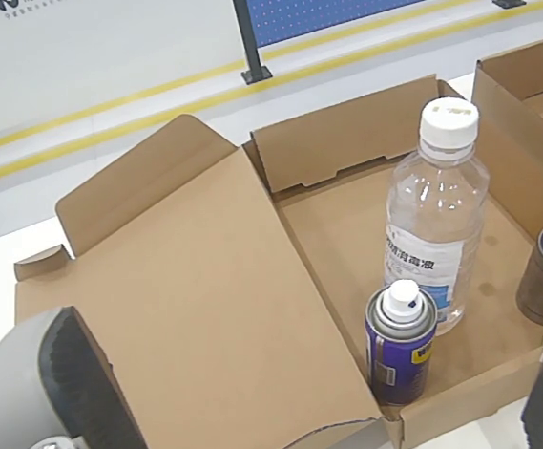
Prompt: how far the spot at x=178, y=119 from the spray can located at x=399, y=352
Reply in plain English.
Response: A string stretched from the spot at x=178, y=119 to the spray can located at x=399, y=352 would measure 12.0 inches.

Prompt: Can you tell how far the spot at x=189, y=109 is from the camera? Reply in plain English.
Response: The photo places the spot at x=189, y=109 at a depth of 91.6 inches.

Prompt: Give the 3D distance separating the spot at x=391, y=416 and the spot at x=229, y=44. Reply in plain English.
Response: Going straight from the spot at x=391, y=416 to the spot at x=229, y=44 covers 91.9 inches.

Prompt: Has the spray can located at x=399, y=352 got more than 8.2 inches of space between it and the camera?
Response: Yes

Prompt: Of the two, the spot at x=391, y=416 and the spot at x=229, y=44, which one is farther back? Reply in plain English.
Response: Of the spot at x=391, y=416 and the spot at x=229, y=44, the more remote from the camera is the spot at x=229, y=44.

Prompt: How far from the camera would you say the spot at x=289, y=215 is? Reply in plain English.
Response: The depth of the spot at x=289, y=215 is 18.9 inches.

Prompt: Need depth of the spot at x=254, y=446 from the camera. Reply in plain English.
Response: Looking through the camera, the spot at x=254, y=446 is about 10.6 inches away.

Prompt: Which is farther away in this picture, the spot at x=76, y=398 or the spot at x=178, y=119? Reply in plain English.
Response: When the spot at x=76, y=398 and the spot at x=178, y=119 are compared by camera distance, the farther is the spot at x=178, y=119.

